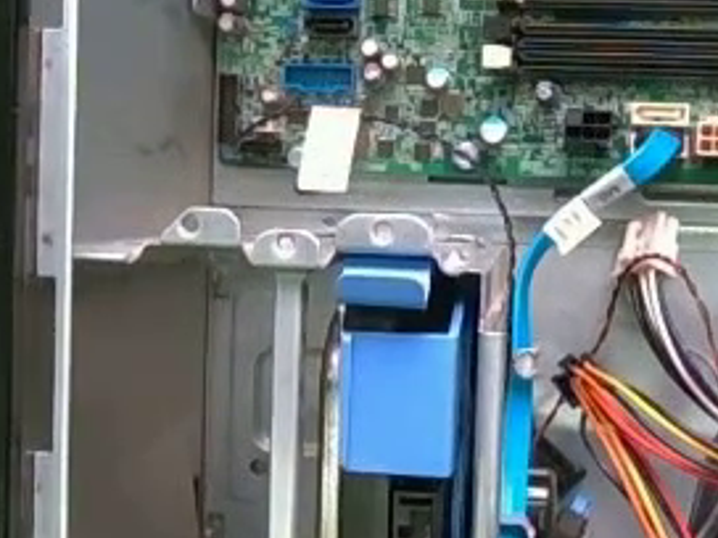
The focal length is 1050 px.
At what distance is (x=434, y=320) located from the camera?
199 millimetres

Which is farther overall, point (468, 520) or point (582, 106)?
point (582, 106)

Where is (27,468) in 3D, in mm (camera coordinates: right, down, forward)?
(-61, 37, 198)

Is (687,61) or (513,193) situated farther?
(513,193)

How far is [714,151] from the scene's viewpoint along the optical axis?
1.015 ft

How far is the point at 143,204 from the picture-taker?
11.72 inches

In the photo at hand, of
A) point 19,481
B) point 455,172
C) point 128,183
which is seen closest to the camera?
point 19,481

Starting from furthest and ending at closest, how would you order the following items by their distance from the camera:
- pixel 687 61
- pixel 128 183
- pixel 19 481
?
1. pixel 687 61
2. pixel 128 183
3. pixel 19 481

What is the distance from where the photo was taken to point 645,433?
0.903 ft

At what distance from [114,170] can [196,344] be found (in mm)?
94

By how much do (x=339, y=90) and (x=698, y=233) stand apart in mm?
125

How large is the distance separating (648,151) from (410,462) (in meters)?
0.125

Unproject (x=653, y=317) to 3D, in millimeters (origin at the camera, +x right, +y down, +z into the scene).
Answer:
(90, 15, 314)

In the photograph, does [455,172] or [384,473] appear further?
[455,172]

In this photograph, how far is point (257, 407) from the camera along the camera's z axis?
365mm

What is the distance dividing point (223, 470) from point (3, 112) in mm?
205

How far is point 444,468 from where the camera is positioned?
0.640ft

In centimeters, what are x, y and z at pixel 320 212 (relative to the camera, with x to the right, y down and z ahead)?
(-1.2, -1.9, 35.2)

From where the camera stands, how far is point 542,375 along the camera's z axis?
0.344m

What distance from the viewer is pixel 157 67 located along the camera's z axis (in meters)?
0.302

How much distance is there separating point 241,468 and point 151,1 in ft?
0.532

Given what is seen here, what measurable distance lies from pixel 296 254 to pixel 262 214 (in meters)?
0.162

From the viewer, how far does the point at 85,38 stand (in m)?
0.256
